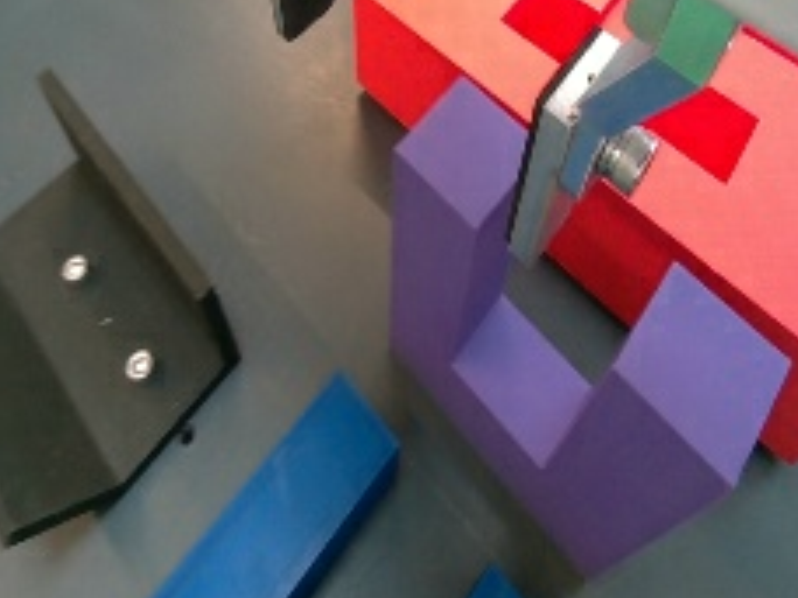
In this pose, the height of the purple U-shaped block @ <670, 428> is 10 centimeters.
